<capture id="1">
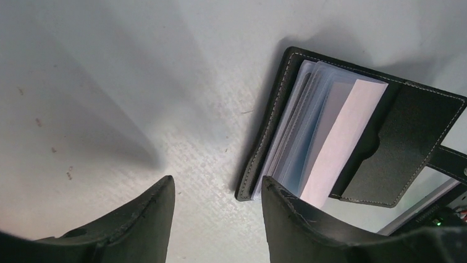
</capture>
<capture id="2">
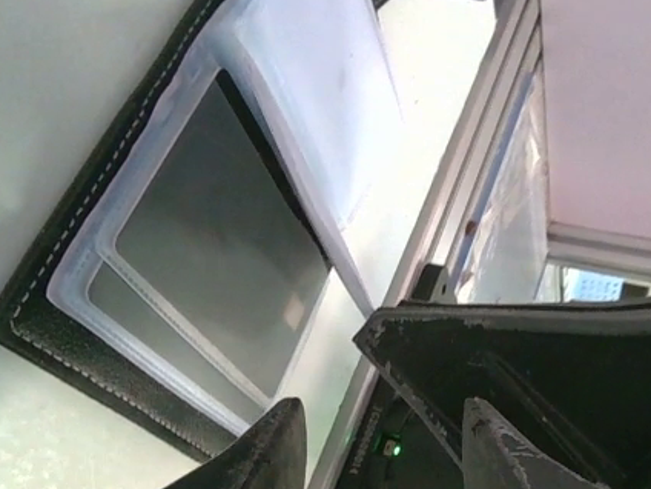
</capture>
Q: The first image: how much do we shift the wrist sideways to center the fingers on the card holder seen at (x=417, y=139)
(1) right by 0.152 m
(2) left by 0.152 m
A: (1)
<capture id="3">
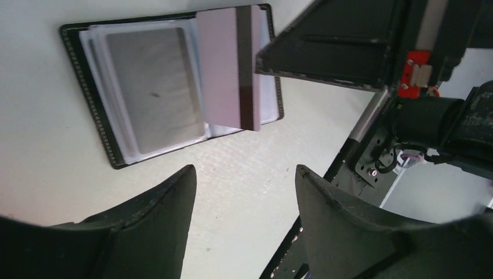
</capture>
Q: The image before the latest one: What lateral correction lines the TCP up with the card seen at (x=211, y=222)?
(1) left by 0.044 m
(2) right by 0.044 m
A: (1)
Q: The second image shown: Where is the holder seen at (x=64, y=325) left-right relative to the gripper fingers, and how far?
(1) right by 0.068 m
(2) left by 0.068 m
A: (2)
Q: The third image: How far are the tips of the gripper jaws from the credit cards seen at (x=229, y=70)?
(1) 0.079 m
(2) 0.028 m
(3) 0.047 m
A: (1)
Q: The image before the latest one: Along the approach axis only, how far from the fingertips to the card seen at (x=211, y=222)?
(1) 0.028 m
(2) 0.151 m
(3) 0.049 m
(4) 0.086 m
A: (3)
